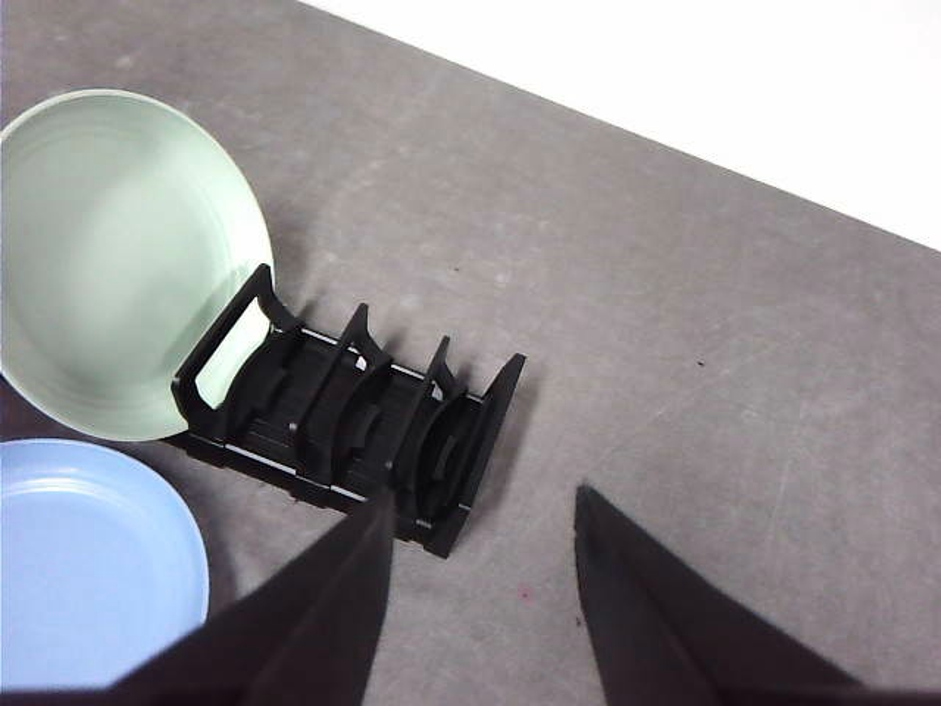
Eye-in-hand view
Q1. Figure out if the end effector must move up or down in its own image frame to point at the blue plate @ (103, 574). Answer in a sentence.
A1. Move down in the image.

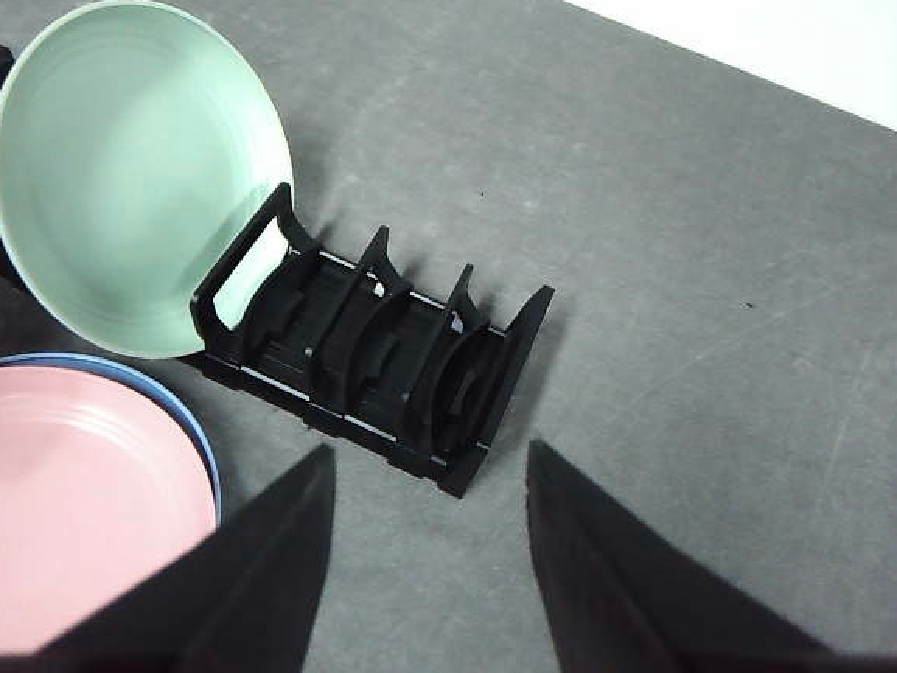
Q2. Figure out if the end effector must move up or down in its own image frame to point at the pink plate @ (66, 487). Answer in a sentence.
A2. Move down in the image.

